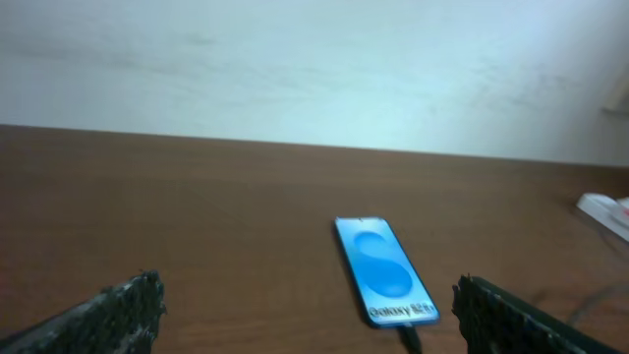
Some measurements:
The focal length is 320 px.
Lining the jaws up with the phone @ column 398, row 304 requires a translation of 0.084 m to the right and 0.181 m down.
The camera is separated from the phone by 0.318 m.
